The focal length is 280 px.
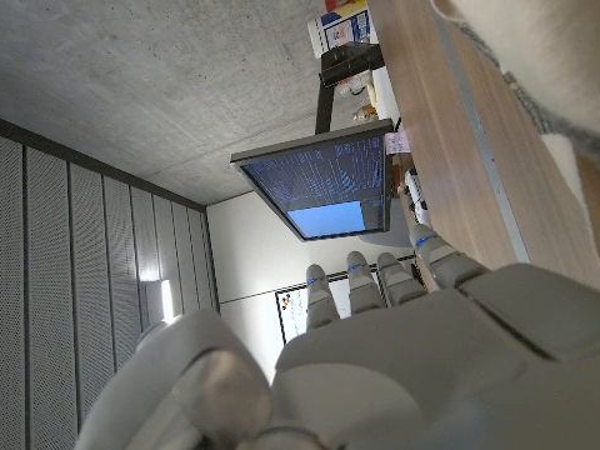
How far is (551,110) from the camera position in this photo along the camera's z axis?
8.2 centimetres

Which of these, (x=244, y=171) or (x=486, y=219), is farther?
(x=244, y=171)

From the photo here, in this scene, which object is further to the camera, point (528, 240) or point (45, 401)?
point (45, 401)

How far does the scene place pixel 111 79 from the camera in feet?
3.88

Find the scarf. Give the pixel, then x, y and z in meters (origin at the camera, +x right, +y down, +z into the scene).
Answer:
(594,113), at (0.071, -0.025, 0.069)

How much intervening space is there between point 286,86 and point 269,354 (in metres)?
1.80

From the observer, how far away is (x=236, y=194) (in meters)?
2.53

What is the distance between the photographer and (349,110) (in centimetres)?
191.7

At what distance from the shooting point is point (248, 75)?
1.33m

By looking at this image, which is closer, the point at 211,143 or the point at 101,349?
the point at 101,349

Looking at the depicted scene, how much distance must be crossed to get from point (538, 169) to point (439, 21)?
0.18 m

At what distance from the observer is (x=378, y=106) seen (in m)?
1.27

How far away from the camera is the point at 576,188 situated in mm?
134

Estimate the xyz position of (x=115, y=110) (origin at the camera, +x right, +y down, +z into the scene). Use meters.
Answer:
(-0.891, -0.505, 1.345)

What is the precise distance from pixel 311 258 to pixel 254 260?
0.51m

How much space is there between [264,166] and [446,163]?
0.42 metres

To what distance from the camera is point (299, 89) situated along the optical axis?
1.49 m

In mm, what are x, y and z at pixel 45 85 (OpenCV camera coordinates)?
(-1043, -523, 1141)
